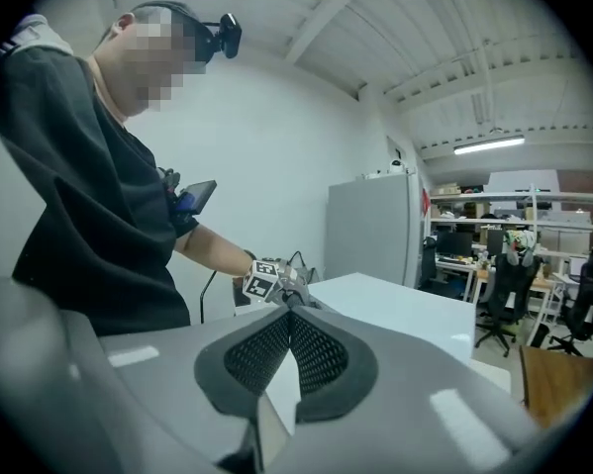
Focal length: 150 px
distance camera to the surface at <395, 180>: 66.0 centimeters.
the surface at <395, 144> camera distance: 128.0 centimeters.
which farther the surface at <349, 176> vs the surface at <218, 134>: The surface at <349, 176>.
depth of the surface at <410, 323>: 24.7 centimeters.
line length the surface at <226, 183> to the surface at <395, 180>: 92.8 centimeters.
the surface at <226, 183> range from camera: 80.1 centimeters.
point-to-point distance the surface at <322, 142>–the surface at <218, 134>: 80.0 centimeters.
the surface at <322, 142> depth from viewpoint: 111.2 centimeters.
